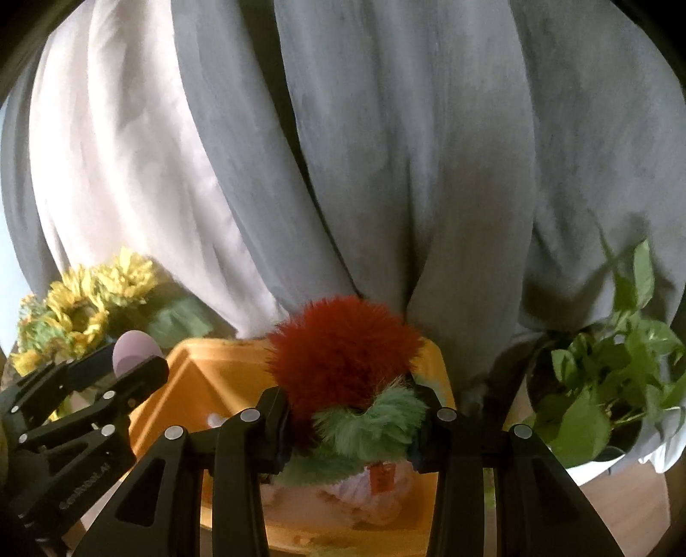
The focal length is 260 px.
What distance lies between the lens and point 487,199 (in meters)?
0.15

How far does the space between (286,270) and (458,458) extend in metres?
0.23

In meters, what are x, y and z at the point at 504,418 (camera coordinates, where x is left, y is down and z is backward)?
(-0.207, 0.164, -0.278)

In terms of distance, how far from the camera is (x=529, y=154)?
0.13m

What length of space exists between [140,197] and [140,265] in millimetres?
89

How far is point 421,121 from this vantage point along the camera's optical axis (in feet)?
0.61

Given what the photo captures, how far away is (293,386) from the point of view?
92 mm

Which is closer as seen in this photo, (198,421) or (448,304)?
(448,304)

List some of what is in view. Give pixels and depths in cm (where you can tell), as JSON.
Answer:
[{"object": "white pot", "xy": [587, 472]}, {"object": "fuzzy plush strawberry", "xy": [343, 356], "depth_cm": 9.3}, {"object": "wooden table", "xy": [622, 510]}]

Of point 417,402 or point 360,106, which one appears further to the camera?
point 360,106

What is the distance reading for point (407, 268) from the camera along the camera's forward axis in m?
0.26

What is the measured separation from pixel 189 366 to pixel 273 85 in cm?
30.1

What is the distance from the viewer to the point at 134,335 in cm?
12.9

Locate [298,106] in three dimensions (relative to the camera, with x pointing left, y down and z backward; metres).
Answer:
(0.039, -0.148, -0.168)

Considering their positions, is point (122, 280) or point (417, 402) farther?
point (122, 280)

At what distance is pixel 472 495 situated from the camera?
0.04m

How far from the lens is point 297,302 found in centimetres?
28.7

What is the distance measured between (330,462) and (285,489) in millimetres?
228
